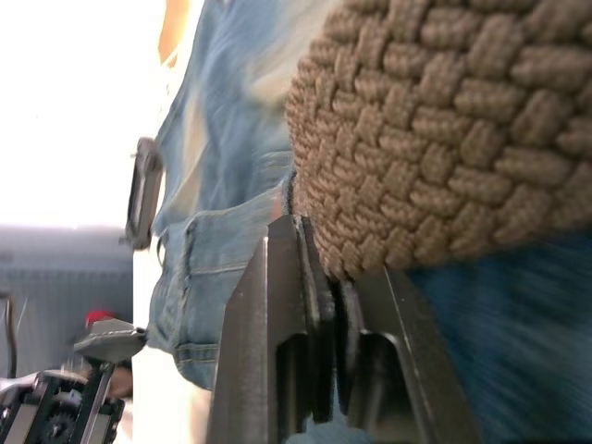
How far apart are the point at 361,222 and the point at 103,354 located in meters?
0.199

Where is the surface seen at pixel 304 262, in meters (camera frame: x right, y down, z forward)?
(0.002, 0.008, 0.069)

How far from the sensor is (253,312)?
6.1 cm

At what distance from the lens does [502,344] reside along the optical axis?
0.089m

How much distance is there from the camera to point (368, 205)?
0.201 feet

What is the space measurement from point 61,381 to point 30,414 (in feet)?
0.067

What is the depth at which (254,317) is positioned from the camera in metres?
0.060

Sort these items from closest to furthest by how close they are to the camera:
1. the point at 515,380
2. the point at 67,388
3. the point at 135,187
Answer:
the point at 515,380
the point at 67,388
the point at 135,187

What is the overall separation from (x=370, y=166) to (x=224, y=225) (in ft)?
0.562

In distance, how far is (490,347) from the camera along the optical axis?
0.091 metres

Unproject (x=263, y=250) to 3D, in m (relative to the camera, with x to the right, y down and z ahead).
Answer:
(-0.006, 0.006, 0.070)

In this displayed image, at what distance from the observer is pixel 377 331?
0.059 metres

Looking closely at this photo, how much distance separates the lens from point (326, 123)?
65mm

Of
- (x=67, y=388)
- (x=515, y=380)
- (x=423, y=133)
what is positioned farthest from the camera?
(x=67, y=388)

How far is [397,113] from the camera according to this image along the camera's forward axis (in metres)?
0.057

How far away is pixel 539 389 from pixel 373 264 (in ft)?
0.184

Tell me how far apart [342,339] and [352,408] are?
0.045 feet

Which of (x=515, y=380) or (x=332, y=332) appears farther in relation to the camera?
(x=515, y=380)

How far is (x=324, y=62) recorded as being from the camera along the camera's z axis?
6.4cm

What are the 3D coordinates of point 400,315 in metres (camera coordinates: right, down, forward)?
(0.018, 0.017, 0.061)

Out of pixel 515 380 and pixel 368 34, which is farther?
pixel 515 380

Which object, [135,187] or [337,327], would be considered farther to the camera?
[135,187]

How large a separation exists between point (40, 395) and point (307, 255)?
0.744ft
